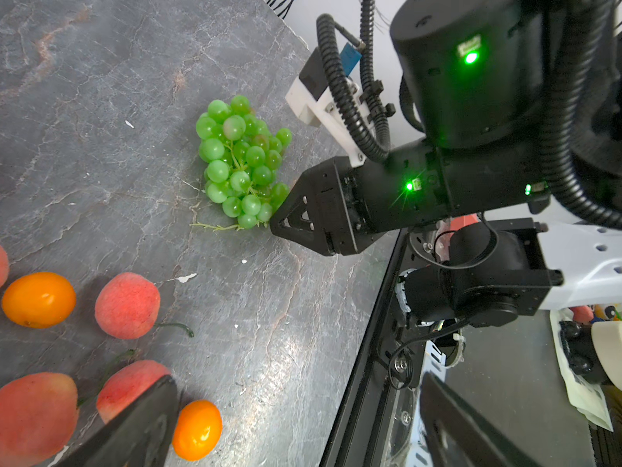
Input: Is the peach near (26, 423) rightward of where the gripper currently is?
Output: no
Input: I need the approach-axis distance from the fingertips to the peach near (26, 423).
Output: 1.6 cm
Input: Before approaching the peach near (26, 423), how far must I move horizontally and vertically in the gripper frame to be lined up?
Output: left: 13.8 cm, down: 5.1 cm
